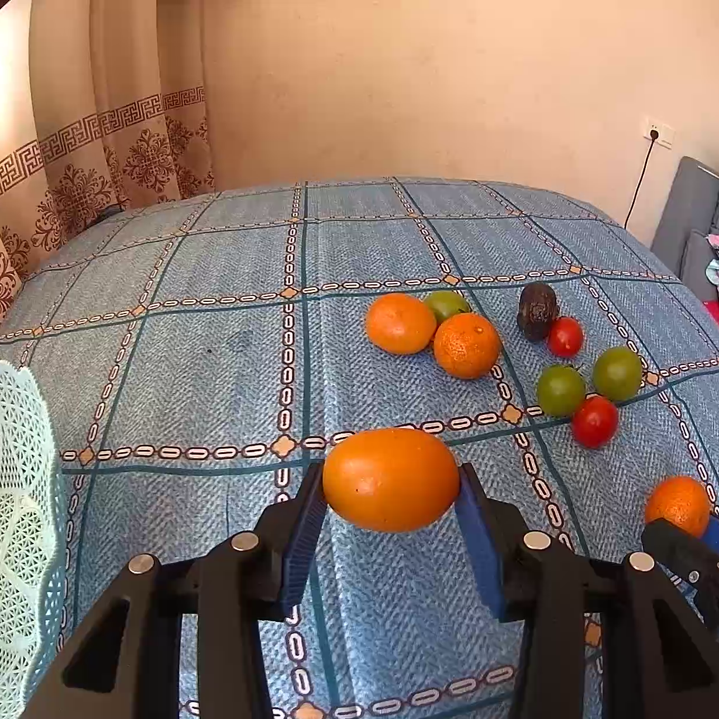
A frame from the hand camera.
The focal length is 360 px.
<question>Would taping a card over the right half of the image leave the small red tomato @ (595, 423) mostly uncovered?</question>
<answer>No</answer>
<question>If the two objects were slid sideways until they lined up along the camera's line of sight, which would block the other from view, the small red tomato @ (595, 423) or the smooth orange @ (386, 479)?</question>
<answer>The smooth orange</answer>
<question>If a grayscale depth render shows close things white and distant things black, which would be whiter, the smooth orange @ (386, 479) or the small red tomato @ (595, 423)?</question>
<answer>The smooth orange</answer>
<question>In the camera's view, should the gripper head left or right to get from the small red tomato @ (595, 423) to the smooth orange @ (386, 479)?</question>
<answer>Left</answer>
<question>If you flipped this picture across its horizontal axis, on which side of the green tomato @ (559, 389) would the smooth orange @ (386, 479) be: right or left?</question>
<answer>Left</answer>
